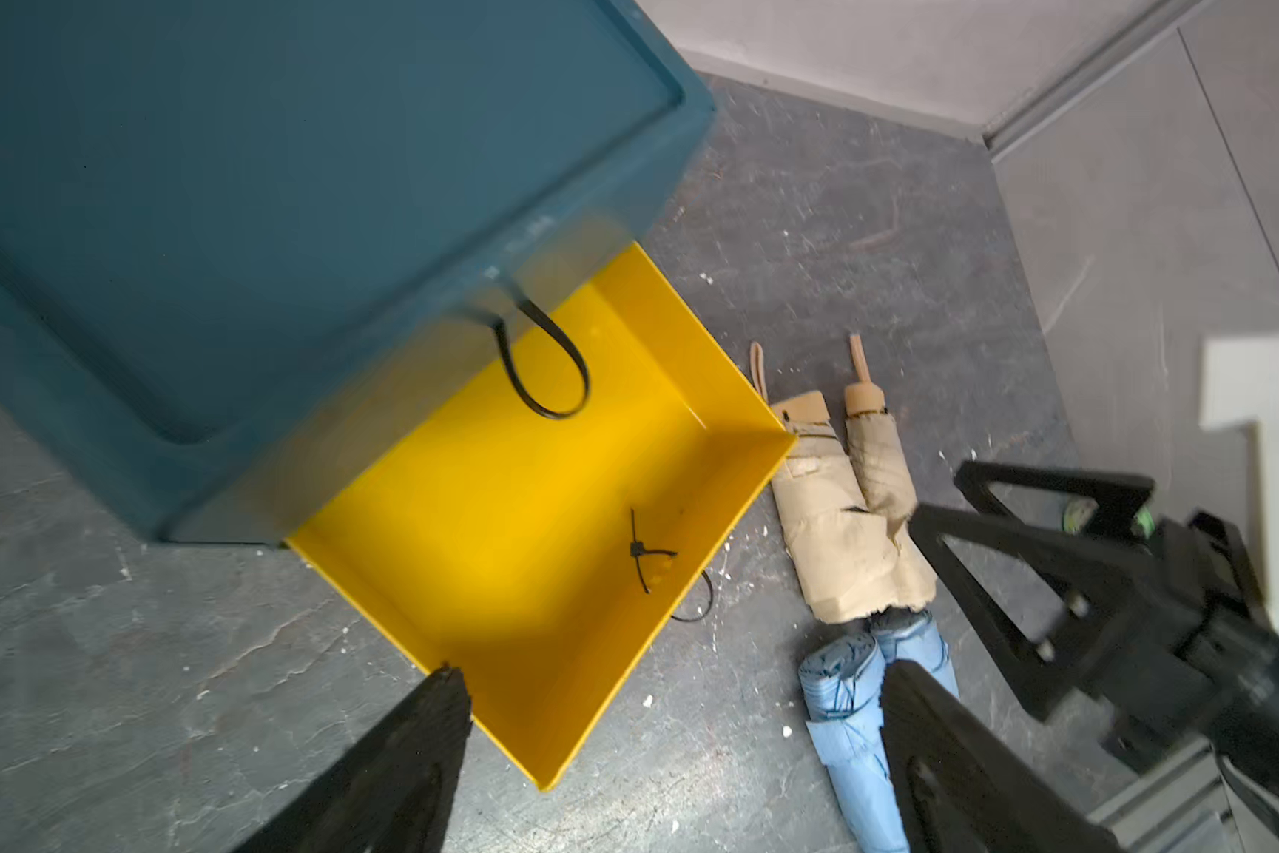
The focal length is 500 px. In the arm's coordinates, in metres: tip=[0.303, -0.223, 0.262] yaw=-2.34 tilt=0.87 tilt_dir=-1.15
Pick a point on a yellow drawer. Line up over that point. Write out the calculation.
Yellow drawer: at (519, 491)
Spot straight below the gripper: (536, 633)
Gap right in the picture ≈ -0.015 m
Gap up in the picture ≈ 0.066 m
Picture right, in the arm's axes = (cos(yaw), sin(yaw)) = (cos(-2.34), sin(-2.34)) = (-0.696, -0.718)
Picture up, in the arm's axes = (-sin(yaw), cos(yaw)) = (0.718, -0.696)
Move = gap right × picture right + gap up × picture up = -0.015 × (-0.696, -0.718) + 0.066 × (0.718, -0.696) = (0.058, -0.035) m
New position = tip + move = (0.303, -0.223) + (0.058, -0.035) = (0.361, -0.258) m
Distance to move = √(0.058² + (-0.035)²) = 0.068 m
Lined up already (within 0.02 m)? 0.068 ≥ 0.02, so no
